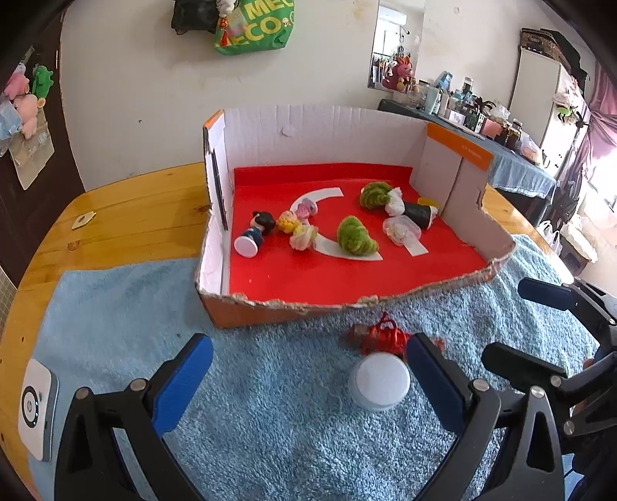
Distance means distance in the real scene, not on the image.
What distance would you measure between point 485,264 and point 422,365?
0.187 m

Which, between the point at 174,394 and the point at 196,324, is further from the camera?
the point at 196,324

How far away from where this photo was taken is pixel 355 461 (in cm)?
10.3

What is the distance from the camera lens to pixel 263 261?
20.1 cm

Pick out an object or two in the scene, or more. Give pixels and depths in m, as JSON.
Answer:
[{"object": "cardboard box", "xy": [270, 314], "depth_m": 0.136}]

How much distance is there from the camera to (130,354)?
0.436 ft

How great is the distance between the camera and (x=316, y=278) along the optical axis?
0.626 feet

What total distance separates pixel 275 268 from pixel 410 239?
0.466 ft

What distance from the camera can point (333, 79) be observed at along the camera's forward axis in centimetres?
94.2

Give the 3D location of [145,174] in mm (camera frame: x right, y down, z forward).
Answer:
(-313, -177, 348)

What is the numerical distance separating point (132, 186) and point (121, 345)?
0.325 m

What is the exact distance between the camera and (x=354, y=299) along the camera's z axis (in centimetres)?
17.7

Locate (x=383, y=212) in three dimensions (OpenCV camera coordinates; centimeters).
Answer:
(8.8, -6.5, 26.9)

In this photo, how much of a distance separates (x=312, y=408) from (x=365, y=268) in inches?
4.84

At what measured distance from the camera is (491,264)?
143 millimetres

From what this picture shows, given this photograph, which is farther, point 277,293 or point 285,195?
point 285,195

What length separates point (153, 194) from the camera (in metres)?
0.296

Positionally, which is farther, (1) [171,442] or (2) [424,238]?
(2) [424,238]
